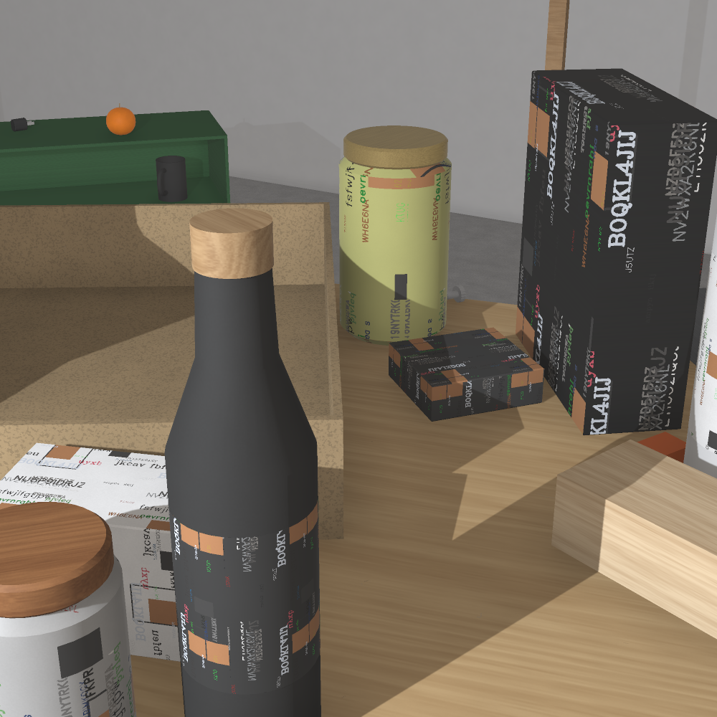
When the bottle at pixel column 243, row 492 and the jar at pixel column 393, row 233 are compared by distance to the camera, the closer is the bottle.
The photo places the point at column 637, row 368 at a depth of seventy-four centimetres.
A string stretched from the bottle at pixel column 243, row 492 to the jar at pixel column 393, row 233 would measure forty-five centimetres.
